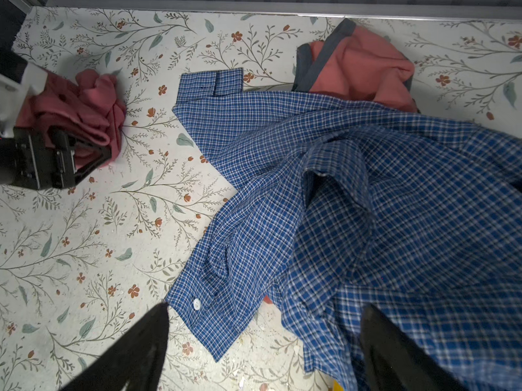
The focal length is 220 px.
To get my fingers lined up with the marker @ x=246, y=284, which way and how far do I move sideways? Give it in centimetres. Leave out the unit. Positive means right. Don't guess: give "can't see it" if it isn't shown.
can't see it

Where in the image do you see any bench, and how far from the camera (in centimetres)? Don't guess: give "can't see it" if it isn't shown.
can't see it

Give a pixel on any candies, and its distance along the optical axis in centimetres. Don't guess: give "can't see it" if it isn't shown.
can't see it

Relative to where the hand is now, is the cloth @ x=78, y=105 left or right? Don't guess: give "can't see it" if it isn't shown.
left

